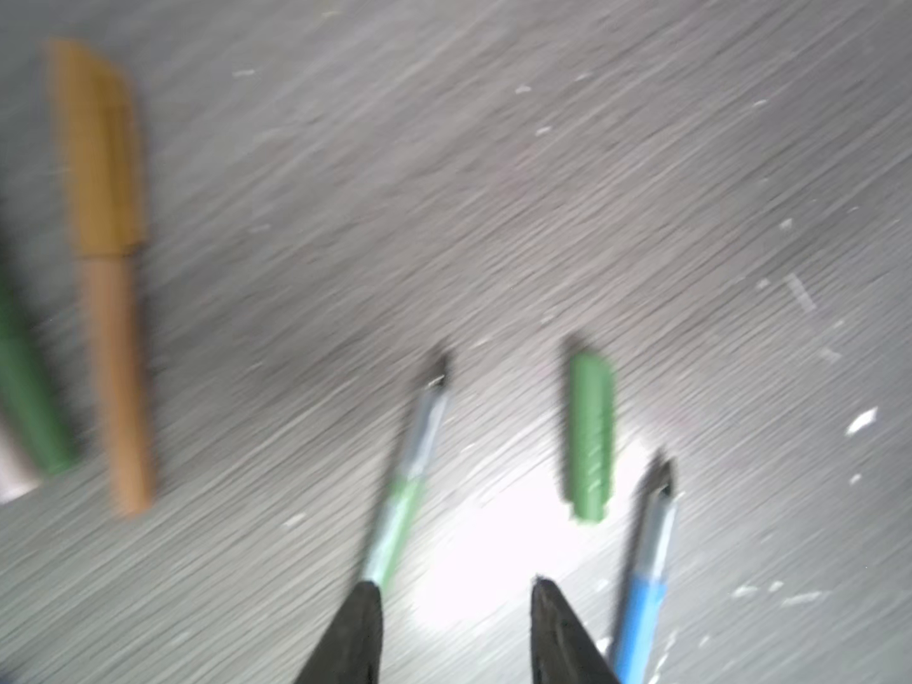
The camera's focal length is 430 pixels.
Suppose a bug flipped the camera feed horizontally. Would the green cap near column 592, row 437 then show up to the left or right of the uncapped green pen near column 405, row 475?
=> left
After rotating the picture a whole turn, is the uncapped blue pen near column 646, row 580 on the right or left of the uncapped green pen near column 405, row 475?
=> right
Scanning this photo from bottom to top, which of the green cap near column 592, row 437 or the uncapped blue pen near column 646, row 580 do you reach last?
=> the green cap
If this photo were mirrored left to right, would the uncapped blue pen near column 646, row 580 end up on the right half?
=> no
